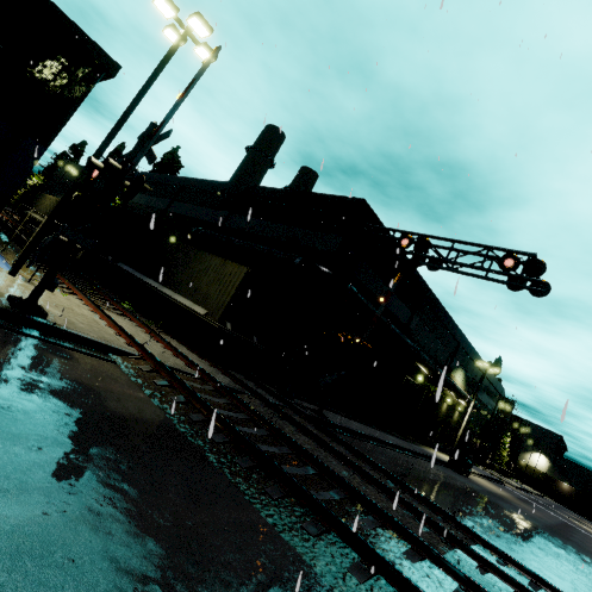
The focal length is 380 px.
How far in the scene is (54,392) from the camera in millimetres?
6041

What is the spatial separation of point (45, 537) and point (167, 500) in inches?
63.2

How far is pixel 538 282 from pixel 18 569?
14.0 meters

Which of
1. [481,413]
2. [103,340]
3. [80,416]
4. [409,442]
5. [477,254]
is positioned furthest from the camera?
[481,413]

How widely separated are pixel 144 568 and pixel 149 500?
1.10m

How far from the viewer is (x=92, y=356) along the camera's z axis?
8.88 m

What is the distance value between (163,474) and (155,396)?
122 inches

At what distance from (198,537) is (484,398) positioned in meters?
50.4

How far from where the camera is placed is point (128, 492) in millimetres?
4488

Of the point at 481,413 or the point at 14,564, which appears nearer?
the point at 14,564

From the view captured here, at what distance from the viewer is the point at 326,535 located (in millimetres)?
5659

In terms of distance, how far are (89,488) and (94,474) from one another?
31 cm

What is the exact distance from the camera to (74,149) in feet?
238

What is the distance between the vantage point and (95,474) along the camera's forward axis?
451 cm

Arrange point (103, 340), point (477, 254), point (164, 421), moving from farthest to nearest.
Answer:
point (477, 254)
point (103, 340)
point (164, 421)

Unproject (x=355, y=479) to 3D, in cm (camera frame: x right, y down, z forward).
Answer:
(156, 467, 997)

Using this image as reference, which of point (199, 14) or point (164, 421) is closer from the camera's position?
point (164, 421)

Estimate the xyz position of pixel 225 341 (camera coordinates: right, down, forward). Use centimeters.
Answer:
(-320, 206, 1806)

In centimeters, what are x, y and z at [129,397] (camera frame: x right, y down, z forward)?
(-316, 191, 757)

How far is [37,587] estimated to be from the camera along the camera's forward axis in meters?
2.83

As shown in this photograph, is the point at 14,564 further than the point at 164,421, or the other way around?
the point at 164,421

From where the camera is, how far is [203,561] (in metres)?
4.00

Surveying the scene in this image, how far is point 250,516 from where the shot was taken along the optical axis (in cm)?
543
